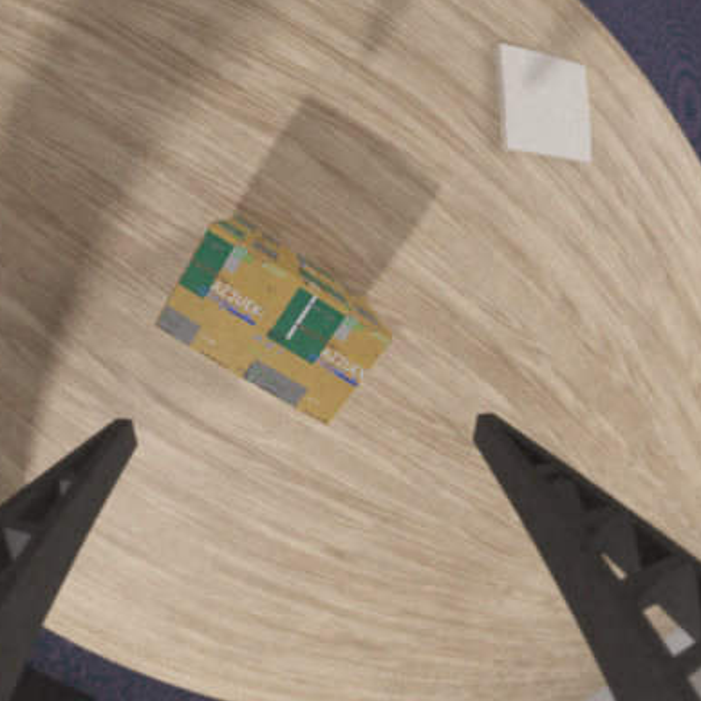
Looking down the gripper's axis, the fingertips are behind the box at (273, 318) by 7.6 centimetres.
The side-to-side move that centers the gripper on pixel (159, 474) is 11.0 centimetres left.
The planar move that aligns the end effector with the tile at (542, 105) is 15.8 centimetres right and 13.1 centimetres up.
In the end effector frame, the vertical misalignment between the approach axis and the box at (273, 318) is 0.8 centimetres up.
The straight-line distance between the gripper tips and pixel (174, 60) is 23.0 centimetres.
